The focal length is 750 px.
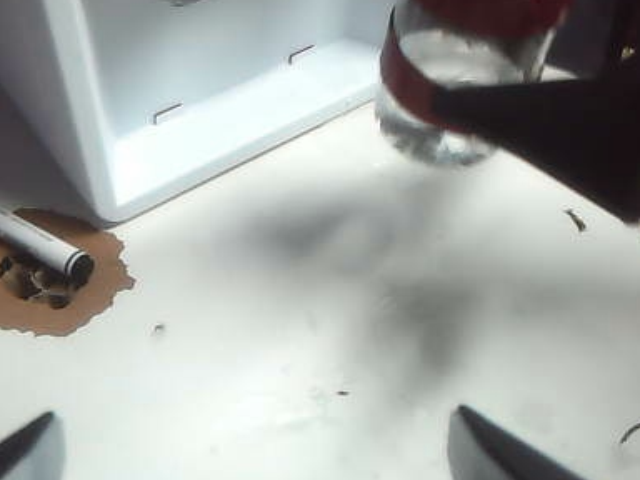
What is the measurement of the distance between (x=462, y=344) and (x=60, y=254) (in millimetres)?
221

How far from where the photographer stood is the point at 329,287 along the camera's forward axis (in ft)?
1.363

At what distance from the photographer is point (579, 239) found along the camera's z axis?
1.465 ft

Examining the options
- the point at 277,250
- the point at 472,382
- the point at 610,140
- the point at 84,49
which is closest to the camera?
the point at 610,140

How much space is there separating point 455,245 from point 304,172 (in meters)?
0.102

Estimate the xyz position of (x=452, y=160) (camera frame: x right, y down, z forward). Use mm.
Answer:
(59, -36, 347)

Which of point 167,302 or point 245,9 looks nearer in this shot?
point 167,302

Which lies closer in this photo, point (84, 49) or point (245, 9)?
point (84, 49)

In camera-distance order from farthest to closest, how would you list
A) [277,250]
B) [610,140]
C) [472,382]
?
[277,250] → [472,382] → [610,140]

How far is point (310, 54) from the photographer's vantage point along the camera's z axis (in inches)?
20.05

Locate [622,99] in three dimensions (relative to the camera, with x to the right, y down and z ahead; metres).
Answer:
(0.107, -0.050, 0.283)

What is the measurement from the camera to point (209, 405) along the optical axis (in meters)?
0.369

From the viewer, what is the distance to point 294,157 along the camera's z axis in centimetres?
47.5

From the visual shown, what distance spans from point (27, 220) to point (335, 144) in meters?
0.195

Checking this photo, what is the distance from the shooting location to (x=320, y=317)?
1.323 feet

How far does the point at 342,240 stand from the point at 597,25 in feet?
0.561

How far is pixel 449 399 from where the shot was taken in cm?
37.9

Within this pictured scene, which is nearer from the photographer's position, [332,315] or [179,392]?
[179,392]

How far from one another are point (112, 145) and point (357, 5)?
18.4cm

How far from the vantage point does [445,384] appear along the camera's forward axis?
0.383 meters

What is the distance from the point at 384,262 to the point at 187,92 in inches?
6.35

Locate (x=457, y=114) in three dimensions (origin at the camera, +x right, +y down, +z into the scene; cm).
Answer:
(5.5, -5.0, 30.9)

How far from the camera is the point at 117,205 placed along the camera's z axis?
0.424 metres
